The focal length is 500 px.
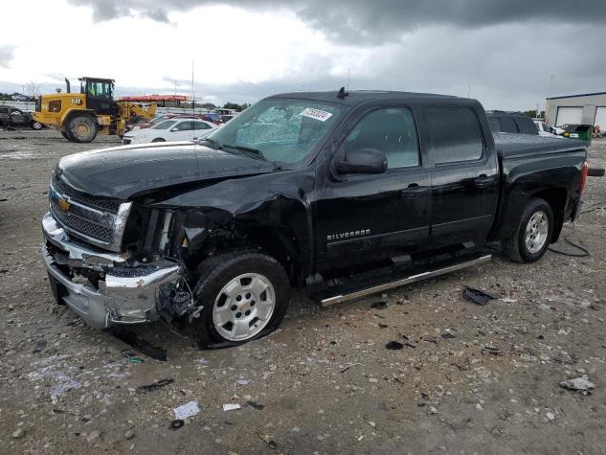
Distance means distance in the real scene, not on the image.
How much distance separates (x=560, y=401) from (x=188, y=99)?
29.1 meters

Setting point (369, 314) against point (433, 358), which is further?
point (369, 314)

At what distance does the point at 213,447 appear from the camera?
8.92ft

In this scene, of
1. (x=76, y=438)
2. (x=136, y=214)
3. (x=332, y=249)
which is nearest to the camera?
(x=76, y=438)

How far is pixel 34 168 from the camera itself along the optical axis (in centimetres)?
1321

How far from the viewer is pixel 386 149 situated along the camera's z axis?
4.22 metres

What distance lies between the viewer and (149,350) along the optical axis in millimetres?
3569

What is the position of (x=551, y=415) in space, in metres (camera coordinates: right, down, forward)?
(1.52, 1.14, 3.05)

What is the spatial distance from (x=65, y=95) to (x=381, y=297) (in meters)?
23.5

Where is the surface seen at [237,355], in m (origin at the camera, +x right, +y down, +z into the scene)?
(-0.47, 0.92, 3.60)

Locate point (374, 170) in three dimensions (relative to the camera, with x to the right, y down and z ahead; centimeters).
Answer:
(53, -43, 373)

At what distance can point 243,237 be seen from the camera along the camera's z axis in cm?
364

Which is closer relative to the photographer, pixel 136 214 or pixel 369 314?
pixel 136 214

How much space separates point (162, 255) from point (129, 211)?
368mm

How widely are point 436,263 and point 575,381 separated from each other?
5.68ft

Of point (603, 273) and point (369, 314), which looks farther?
point (603, 273)

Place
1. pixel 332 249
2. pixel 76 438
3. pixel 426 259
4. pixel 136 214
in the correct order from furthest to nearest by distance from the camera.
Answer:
1. pixel 426 259
2. pixel 332 249
3. pixel 136 214
4. pixel 76 438

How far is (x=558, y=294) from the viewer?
16.4 feet

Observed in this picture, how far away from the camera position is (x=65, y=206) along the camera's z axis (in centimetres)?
355

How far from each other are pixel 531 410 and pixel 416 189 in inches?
77.0

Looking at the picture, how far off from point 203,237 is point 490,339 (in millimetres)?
2418

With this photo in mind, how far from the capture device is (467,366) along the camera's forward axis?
3591 millimetres

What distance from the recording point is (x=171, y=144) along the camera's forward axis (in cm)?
443
